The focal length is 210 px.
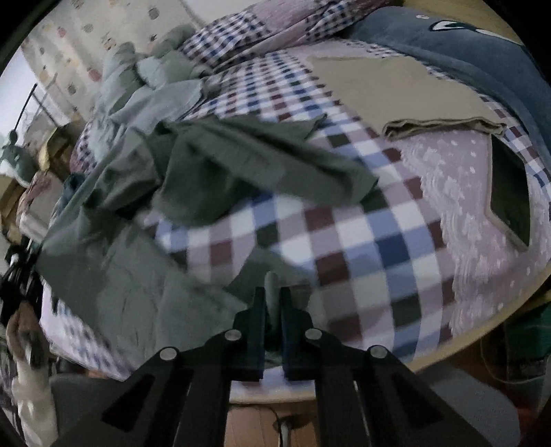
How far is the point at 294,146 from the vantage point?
18.7cm

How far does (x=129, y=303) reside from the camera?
198 millimetres

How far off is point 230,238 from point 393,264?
0.487 feet

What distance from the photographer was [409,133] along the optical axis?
6.95 inches

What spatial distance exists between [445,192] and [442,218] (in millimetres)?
30

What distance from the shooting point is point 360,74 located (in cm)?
27.7

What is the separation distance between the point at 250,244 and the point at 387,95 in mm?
287

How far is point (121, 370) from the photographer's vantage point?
17.1cm

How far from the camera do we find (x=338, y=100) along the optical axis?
29.8 cm

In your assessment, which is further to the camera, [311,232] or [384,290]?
[311,232]

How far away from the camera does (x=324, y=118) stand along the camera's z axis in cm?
25.9

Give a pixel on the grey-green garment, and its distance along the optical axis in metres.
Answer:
[220, 161], 0.180 metres

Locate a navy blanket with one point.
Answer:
(464, 47)

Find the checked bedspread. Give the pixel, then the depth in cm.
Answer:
(344, 240), 15.8 cm

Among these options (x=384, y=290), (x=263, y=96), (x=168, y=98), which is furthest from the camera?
(x=168, y=98)

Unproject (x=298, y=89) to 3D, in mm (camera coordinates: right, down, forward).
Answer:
(54, -307, 357)

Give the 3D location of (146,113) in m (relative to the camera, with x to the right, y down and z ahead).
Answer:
(-0.349, -0.350, 0.439)

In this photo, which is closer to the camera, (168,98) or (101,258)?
(101,258)

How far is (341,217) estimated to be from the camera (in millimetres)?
168
